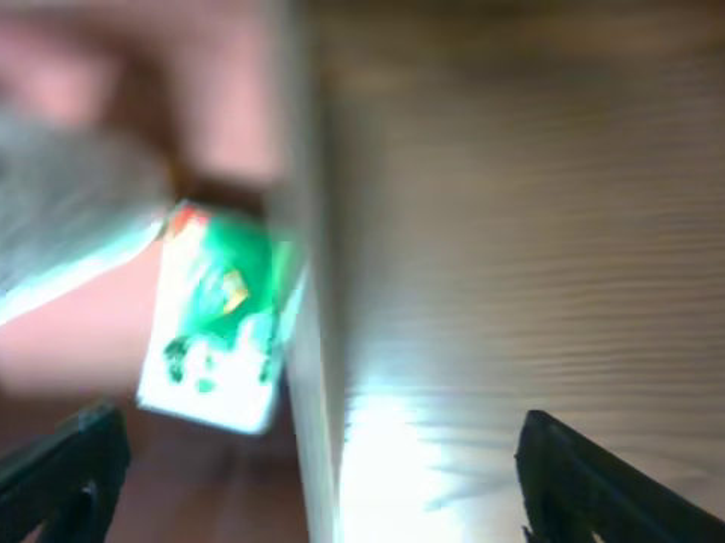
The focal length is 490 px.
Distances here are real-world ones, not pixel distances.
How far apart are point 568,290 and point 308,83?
0.139m

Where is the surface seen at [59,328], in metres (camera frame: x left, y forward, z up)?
(0.145, 0.221, -0.027)

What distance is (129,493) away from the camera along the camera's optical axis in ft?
0.785

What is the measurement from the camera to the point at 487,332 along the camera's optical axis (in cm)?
22.1

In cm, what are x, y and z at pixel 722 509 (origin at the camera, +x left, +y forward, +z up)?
(-16.3, 23.9, -10.9)

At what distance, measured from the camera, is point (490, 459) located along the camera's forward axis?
0.234 metres

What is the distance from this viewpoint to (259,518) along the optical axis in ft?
0.791

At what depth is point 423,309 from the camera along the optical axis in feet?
0.719

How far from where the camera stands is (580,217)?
0.691 feet

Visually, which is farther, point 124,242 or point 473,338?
point 473,338

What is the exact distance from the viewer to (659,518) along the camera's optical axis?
61 mm

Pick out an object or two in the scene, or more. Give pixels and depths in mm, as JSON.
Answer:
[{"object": "green box", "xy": [219, 315], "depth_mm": 210}]

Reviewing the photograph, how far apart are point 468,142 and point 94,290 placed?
179mm

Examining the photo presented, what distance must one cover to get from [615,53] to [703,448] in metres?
0.176

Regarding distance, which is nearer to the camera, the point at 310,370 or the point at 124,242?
the point at 124,242

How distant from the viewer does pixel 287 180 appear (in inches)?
8.13

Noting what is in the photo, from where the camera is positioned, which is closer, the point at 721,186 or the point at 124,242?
the point at 124,242

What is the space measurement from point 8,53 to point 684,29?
0.895ft
